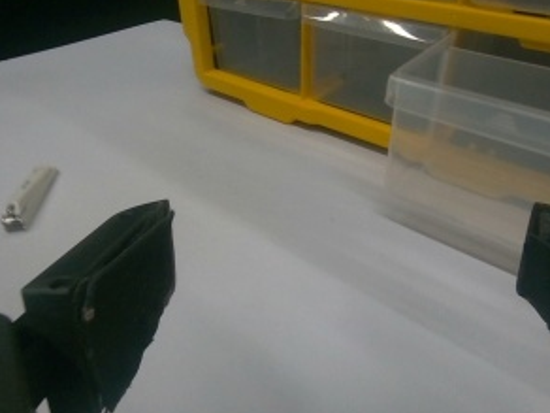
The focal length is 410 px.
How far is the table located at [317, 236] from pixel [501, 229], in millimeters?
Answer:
Roughly 108 mm.
